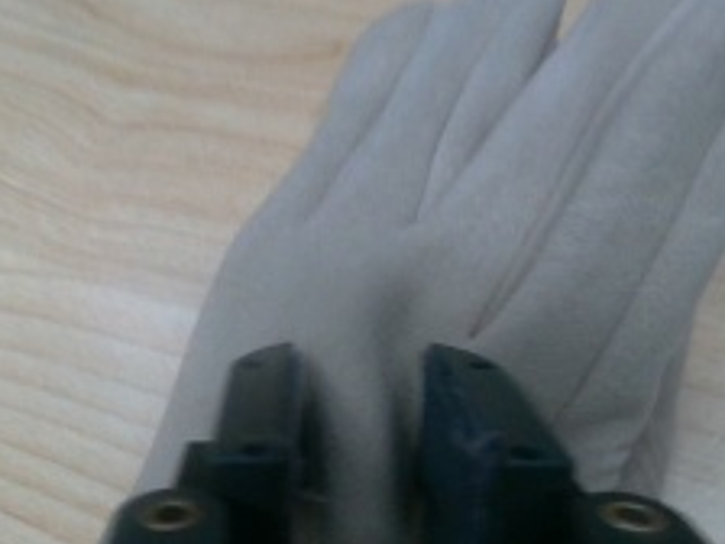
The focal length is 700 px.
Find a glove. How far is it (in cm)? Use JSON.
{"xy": [500, 218], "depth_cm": 13.7}
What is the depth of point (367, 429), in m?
0.11
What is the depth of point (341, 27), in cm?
20.0
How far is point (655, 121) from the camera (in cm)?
13.1
